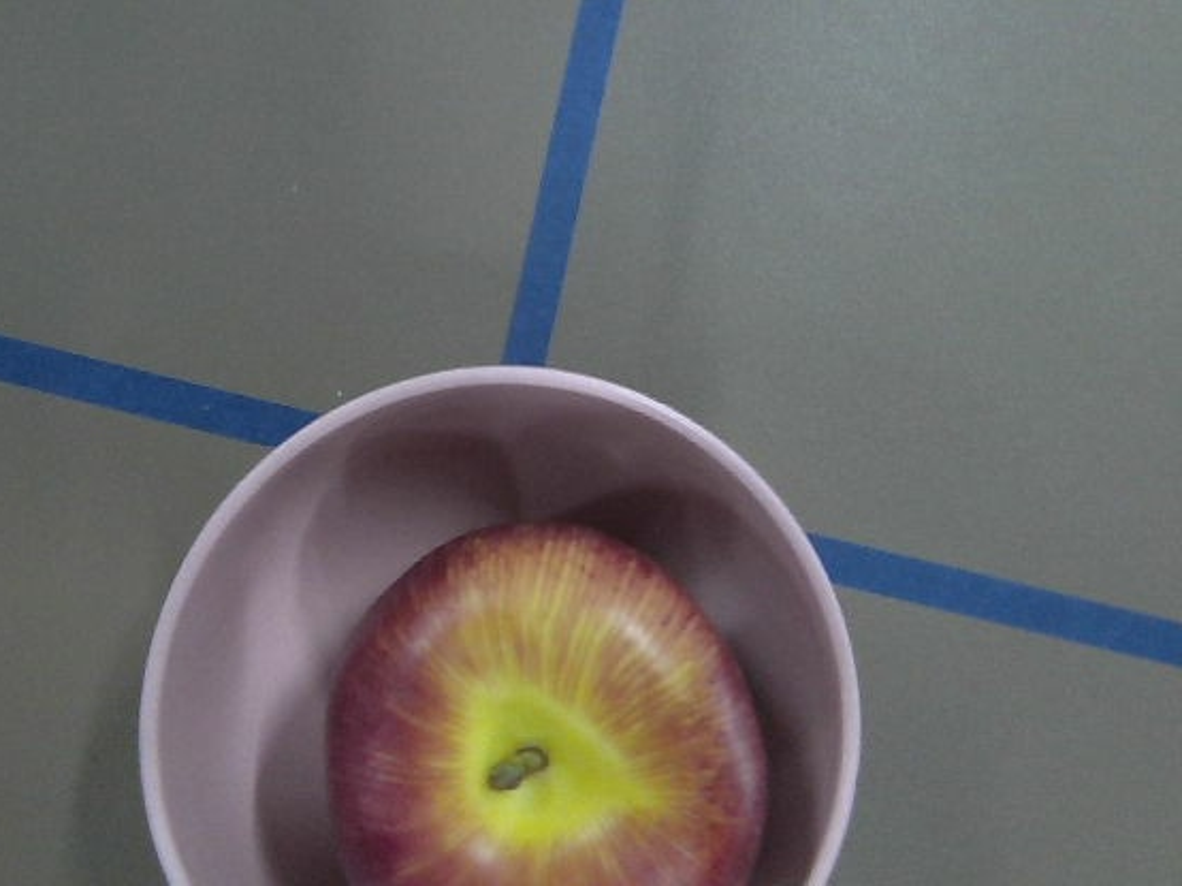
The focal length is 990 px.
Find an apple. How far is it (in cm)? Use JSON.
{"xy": [542, 718], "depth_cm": 17.1}
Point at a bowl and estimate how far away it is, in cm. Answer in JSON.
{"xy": [246, 526], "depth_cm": 18.0}
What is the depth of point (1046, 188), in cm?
23.2
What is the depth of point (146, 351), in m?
0.23
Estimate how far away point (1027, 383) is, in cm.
22.8
